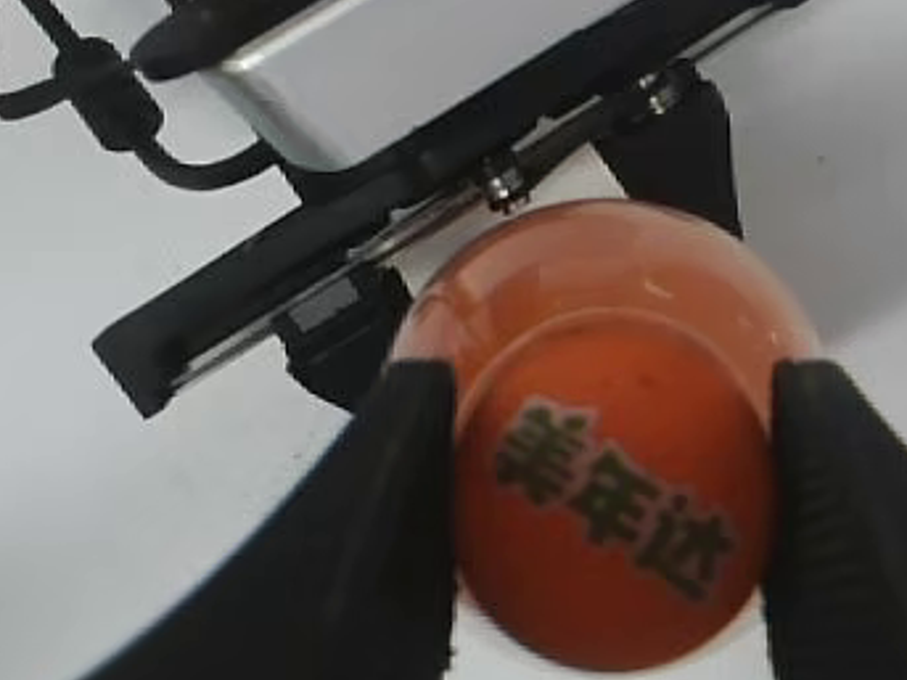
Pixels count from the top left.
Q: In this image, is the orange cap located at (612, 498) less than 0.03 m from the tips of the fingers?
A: yes
